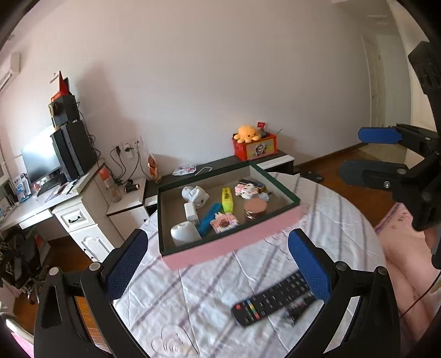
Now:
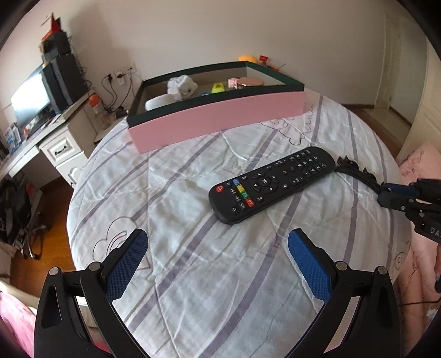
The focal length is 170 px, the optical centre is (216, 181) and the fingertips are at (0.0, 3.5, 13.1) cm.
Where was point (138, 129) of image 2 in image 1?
[170, 257]
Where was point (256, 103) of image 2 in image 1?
[260, 228]
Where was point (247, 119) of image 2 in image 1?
[254, 239]
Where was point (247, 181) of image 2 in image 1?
[256, 302]
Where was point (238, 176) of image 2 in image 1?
[250, 296]
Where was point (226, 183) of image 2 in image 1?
[241, 302]
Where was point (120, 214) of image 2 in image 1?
[169, 322]
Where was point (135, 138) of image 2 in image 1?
[167, 262]
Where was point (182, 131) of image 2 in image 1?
[204, 256]
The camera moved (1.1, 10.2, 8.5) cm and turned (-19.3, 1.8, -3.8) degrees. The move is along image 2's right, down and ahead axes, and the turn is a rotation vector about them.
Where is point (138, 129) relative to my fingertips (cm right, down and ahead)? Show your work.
Match in image 1: (170, 257)
Lens distortion: too large to triangulate
Estimated depth ≈ 20.2 cm
Right of the camera ≈ -10.3 cm
Down from the camera ≈ -6.9 cm
From the fingertips = (right, down, depth) - fingertips = (-10.3, -6.9, 20.2) - (0.0, 3.5, 13.1) = (-10.3, -10.4, 7.1) cm
Between the fingers? no
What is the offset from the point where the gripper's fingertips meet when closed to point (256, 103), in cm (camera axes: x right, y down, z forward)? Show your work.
Match in image 1: (260, 228)
Lens distortion: too large to triangulate
Estimated depth ≈ 22.3 cm
Right of the camera ≈ 5.8 cm
Down from the camera ≈ -11.3 cm
From the fingertips = (right, down, depth) - fingertips = (5.8, -11.3, 22.3) - (0.0, 3.5, 13.1) = (5.8, -14.8, 9.2) cm
Between the fingers? no
